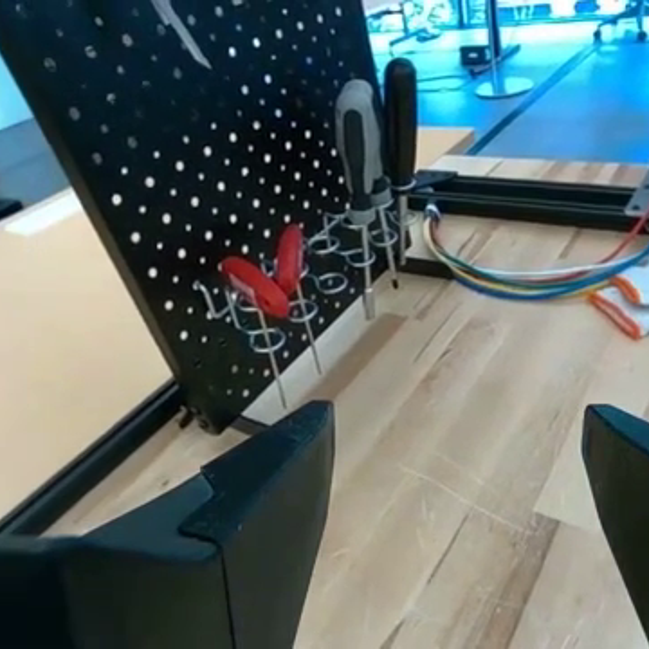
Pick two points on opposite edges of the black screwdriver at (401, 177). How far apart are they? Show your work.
Actual span ≈ 18.9 cm
Edges: (401, 58), (401, 262)
Apparent span = 262 - 58 = 204 px
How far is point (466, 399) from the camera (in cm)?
47.4
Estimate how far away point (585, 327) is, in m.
0.52
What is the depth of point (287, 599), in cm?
8.1
